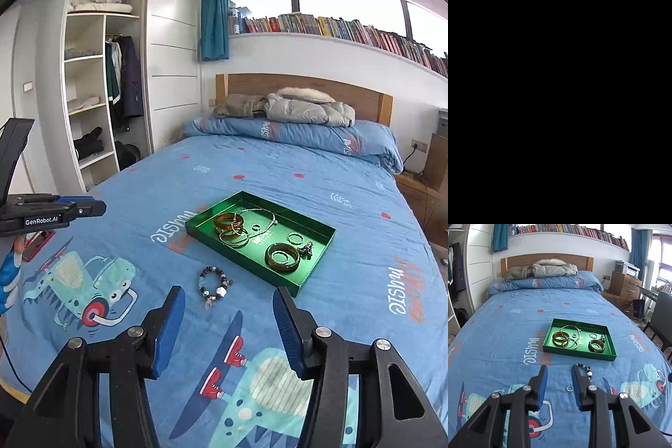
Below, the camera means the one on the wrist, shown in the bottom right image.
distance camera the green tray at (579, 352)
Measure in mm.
393 mm.
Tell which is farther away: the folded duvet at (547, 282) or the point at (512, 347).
The folded duvet at (547, 282).
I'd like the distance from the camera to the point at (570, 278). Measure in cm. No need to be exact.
124 cm.
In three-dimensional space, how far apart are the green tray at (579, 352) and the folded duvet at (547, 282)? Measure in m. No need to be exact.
1.11 m.
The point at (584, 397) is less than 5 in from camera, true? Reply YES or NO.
YES.
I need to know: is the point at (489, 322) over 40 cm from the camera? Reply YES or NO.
YES.
